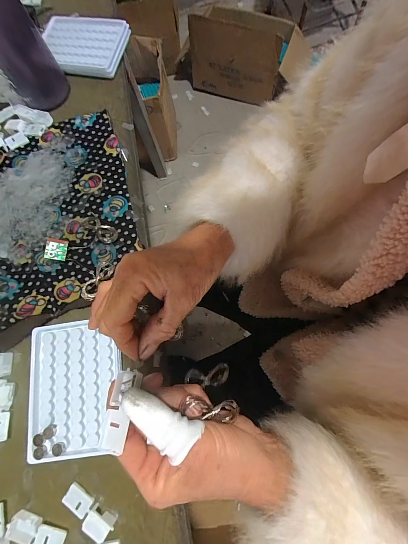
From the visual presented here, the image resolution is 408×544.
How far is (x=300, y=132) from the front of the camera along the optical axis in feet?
0.84

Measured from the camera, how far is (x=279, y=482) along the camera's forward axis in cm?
18.4

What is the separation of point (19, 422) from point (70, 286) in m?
0.15

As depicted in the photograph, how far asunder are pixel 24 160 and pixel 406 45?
16.65 inches

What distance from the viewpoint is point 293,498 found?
179 millimetres

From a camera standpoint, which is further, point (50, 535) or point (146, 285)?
point (50, 535)

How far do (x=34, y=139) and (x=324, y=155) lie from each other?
0.38 meters

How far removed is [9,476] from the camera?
0.27 m

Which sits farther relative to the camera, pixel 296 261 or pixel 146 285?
pixel 296 261

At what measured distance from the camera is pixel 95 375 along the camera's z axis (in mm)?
271

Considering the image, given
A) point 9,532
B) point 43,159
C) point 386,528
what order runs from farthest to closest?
point 43,159
point 9,532
point 386,528

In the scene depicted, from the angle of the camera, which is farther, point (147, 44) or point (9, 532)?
point (147, 44)

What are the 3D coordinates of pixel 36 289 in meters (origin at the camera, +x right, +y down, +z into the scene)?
(-0.199, 0.021, 0.308)

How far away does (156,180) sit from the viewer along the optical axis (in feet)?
3.83

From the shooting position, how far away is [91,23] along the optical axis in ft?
1.33

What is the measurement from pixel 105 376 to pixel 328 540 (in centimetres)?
21.9

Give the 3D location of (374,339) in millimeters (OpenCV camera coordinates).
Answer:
(123, 49, 186)

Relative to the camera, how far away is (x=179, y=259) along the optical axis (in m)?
0.20

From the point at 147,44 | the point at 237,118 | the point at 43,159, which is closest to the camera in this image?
the point at 43,159

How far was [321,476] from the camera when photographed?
0.611ft

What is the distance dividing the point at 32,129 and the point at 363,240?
0.44 meters

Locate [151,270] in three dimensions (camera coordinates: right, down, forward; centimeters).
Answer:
(-3.9, -0.1, 18.9)

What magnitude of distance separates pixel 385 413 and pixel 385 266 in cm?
10.1
